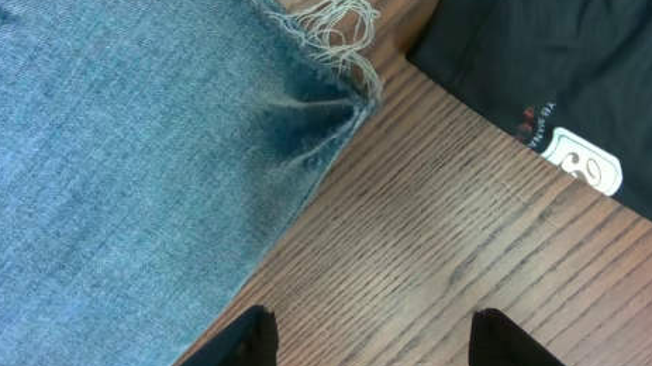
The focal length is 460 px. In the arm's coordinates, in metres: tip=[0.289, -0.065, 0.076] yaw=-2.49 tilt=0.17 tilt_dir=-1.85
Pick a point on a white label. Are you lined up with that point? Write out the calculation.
White label: pixel (585, 166)
Where the gripper would land: (342, 185)
Gap right in the picture ≈ 0.096 m
Gap up in the picture ≈ 0.006 m
Picture right, in the arm's axes = (cos(yaw), sin(yaw)) = (cos(-2.49), sin(-2.49)) = (-0.795, -0.606)
Picture up, in the arm's axes = (-sin(yaw), cos(yaw)) = (0.606, -0.795)
Move = gap right × picture right + gap up × picture up = 0.096 × (-0.795, -0.606) + 0.006 × (0.606, -0.795) = (-0.073, -0.063) m
Goal = tip + move = (0.289, -0.065) + (-0.073, -0.063) = (0.216, -0.128) m
Distance to move = √((-0.073)² + (-0.063)²) = 0.096 m
Lined up (within 0.02 m)? 0.096 ≥ 0.02, so no
